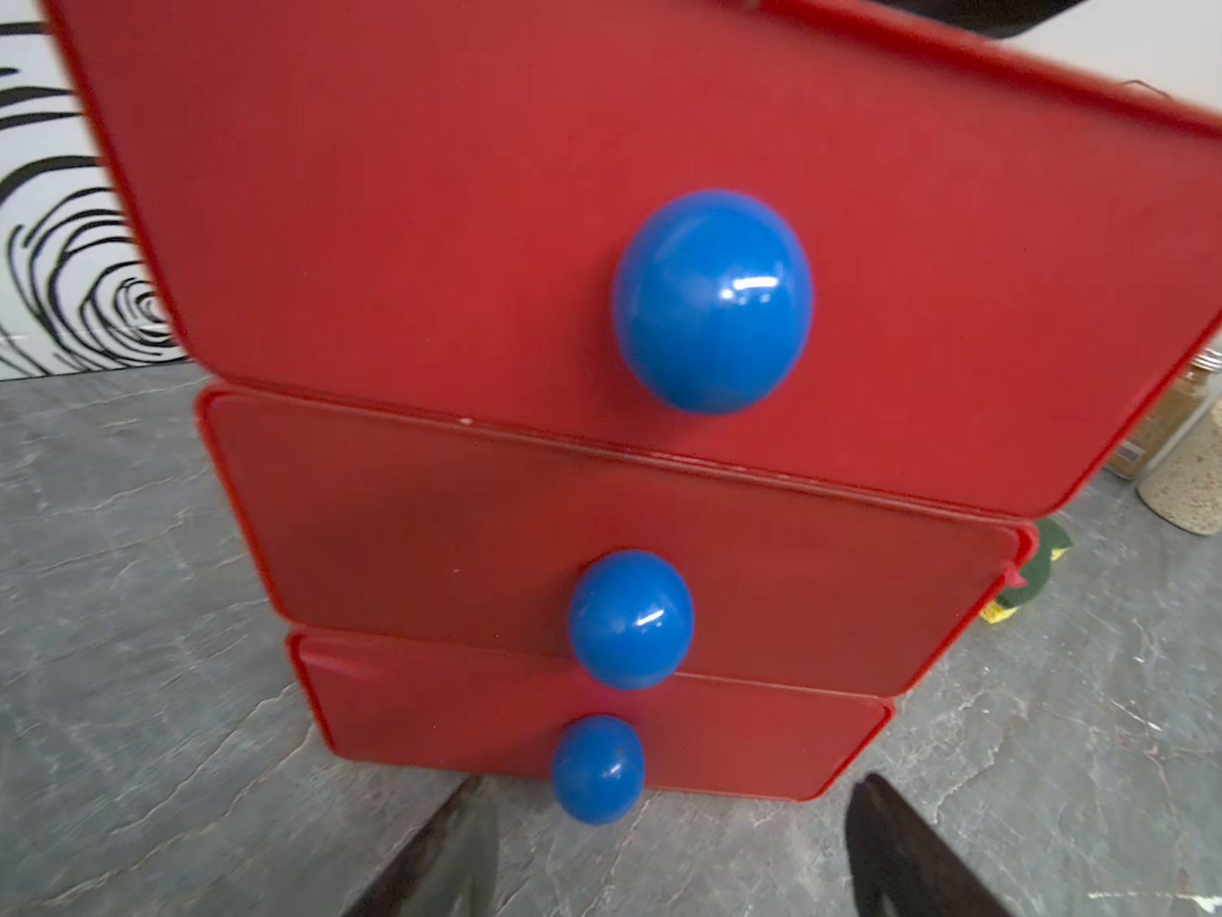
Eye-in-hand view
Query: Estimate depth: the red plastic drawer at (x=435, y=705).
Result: 17.4cm
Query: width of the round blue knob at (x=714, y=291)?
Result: 2.9cm
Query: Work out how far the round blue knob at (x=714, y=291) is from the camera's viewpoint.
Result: 7.3cm
